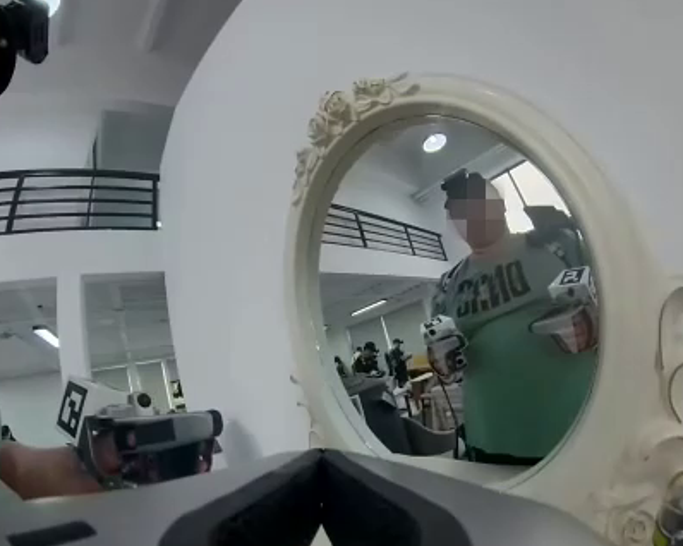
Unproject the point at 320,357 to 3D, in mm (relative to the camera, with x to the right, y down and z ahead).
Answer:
(-42, 168, 491)

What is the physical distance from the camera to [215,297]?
0.97 metres

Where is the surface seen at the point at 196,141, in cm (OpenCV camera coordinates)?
(-76.0, -74.1, 125.6)

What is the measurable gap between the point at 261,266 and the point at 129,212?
8.992 feet

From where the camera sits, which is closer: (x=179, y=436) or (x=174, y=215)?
(x=179, y=436)

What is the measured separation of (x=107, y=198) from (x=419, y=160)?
3.28m

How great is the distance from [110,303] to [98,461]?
3.28 meters

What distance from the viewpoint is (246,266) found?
72.6 centimetres

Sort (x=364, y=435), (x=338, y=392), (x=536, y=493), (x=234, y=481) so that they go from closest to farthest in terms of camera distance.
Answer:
(x=234, y=481) → (x=536, y=493) → (x=364, y=435) → (x=338, y=392)

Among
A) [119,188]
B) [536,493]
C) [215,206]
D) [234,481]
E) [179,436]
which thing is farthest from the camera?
[119,188]

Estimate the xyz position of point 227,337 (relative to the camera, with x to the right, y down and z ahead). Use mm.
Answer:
(-423, 228, 876)

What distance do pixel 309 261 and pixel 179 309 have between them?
5.532ft

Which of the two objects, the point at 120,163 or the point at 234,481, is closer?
the point at 234,481

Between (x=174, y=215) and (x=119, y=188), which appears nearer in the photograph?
(x=174, y=215)

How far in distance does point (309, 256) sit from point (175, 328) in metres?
2.01

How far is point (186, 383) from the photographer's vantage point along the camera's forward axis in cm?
171.4

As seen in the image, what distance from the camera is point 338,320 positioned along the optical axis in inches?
19.65

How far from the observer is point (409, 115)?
0.34 meters

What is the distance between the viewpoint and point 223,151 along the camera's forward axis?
89.0 centimetres

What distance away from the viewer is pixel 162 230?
2327 mm

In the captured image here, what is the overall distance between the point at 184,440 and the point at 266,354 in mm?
477

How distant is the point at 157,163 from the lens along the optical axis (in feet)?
9.96

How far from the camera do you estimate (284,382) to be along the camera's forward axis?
571 mm
